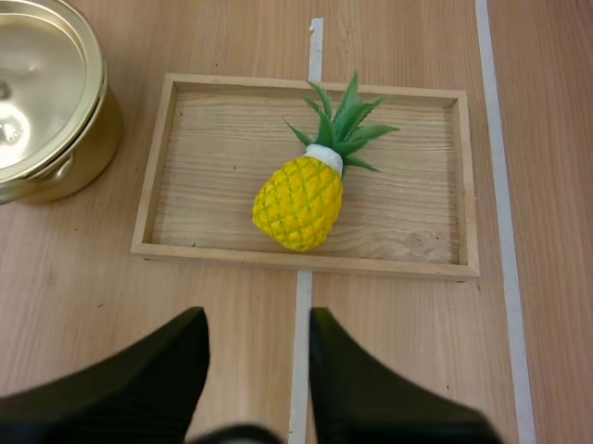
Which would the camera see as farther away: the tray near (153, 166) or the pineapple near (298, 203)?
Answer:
tray
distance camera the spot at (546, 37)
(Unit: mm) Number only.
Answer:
346
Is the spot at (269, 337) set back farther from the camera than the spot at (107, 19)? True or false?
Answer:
false
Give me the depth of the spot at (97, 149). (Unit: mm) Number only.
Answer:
280
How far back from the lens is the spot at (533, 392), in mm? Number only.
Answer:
264
